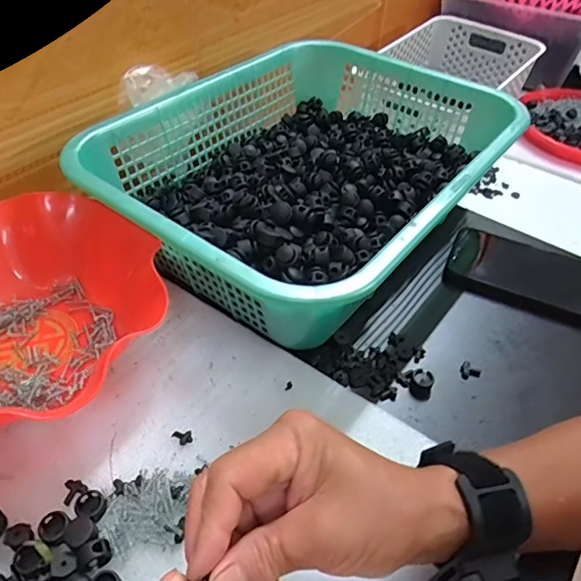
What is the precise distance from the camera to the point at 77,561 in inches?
10.71

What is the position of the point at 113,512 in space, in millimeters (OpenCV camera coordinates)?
(-105, 132, 293)

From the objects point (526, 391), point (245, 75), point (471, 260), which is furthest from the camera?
point (245, 75)

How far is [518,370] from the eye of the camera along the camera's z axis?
395 millimetres

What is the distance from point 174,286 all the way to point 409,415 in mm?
222

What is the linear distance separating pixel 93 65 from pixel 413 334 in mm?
373

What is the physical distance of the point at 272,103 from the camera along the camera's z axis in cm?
59.4

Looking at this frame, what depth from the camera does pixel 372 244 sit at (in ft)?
1.33

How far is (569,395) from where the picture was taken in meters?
0.39

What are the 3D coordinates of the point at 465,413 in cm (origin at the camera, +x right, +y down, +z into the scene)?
(12.9, 9.1, 36.6)

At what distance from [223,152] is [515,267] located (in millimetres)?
325

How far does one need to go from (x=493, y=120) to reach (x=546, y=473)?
1.238ft

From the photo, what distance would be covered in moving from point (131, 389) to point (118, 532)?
0.10 metres

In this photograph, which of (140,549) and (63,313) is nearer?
(140,549)

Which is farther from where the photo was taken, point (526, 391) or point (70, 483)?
point (526, 391)

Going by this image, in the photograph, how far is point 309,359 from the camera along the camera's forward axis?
38.4 cm

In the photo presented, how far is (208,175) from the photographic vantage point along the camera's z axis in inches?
20.11

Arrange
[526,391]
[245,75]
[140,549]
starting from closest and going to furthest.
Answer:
[140,549], [526,391], [245,75]

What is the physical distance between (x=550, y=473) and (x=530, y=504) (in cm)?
2.1

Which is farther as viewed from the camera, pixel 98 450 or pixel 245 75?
pixel 245 75

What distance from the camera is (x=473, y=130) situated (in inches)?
20.91

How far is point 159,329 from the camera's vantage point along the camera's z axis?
0.40 meters

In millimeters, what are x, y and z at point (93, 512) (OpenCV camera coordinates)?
(-117, 132, 293)
